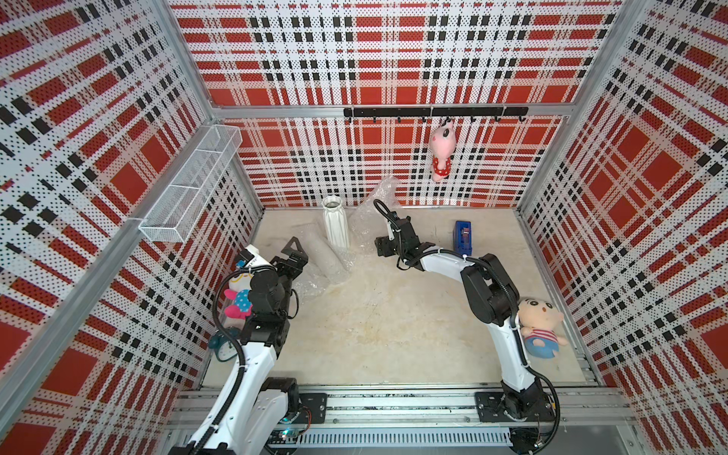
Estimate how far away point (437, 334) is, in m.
0.884
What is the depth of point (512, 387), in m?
0.648
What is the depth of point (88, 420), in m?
0.536
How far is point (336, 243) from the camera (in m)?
1.039
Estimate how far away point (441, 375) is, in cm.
81.0
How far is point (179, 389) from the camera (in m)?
0.779
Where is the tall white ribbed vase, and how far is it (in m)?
(334, 219), 0.942 m
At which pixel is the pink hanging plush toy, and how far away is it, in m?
(443, 137), 0.917 m
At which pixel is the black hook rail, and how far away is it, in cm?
(499, 112), 90.5 cm
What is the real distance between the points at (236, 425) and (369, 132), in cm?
89.9
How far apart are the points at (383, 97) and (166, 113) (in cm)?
61.7
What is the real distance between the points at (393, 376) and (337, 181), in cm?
77.2
